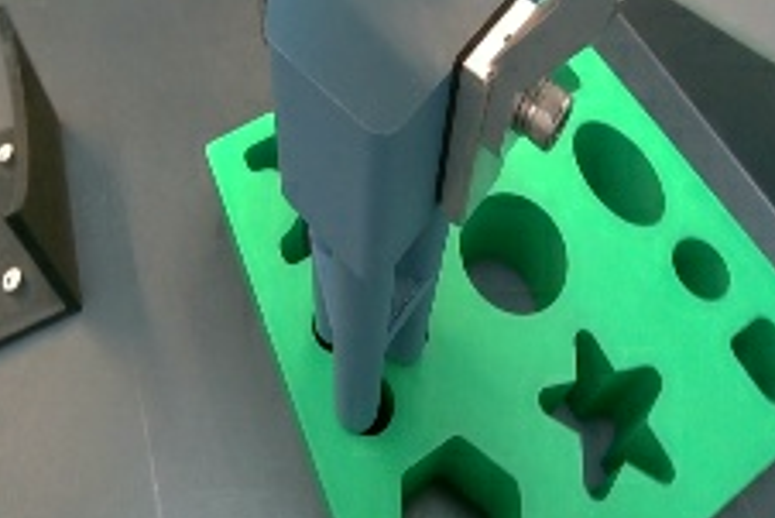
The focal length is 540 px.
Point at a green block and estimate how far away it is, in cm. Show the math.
Position in the image: (649, 317)
Edge pixels: (298, 421), (765, 261)
Apparent size = √((765 - 298)² + (421 - 261)²) = 494 px
True size ≈ 23.4 cm
Distance from the camera = focal length · true size / apparent size = 540 · 23.4 / 494 = 25.6 cm
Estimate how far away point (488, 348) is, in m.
0.242
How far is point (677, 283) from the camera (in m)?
0.256
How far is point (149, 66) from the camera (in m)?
0.389
